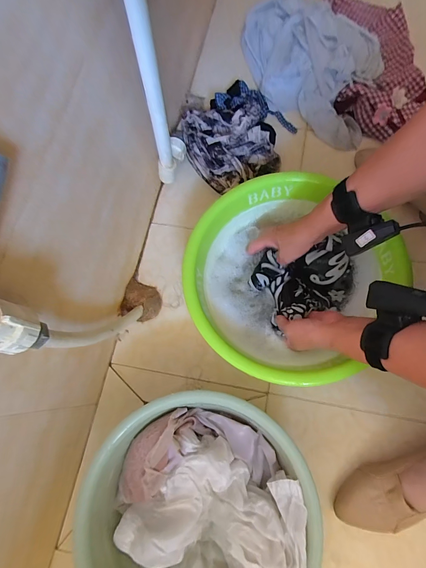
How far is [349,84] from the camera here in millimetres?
643

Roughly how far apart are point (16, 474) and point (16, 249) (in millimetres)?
272

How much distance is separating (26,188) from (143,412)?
0.307m

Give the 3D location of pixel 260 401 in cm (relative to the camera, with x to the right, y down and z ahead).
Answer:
(8.6, 21.2, 49.0)

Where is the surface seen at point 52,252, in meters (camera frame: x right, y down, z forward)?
(-0.195, -0.036, 0.368)

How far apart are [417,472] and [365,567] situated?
0.556ft

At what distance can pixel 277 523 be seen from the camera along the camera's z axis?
34.9cm

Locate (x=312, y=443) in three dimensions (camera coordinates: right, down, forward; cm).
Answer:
(17.1, 27.5, 45.8)

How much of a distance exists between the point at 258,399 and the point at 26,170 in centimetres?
45.9

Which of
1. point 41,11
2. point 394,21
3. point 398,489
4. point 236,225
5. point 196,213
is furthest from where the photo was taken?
point 394,21

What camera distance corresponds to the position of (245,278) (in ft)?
1.673

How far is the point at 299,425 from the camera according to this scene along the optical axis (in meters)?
0.471

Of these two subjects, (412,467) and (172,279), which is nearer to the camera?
(412,467)

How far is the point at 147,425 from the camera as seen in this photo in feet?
1.335

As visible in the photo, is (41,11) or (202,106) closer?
(41,11)

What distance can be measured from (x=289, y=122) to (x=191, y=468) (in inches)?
28.72

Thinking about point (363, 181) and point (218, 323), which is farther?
point (218, 323)

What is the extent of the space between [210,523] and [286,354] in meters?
0.267

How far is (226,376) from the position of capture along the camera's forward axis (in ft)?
1.687

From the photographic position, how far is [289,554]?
0.326m

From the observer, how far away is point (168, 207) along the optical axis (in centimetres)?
63.2

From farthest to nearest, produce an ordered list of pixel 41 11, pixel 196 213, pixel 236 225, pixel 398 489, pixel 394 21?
1. pixel 394 21
2. pixel 196 213
3. pixel 236 225
4. pixel 398 489
5. pixel 41 11

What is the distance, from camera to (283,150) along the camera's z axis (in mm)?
659
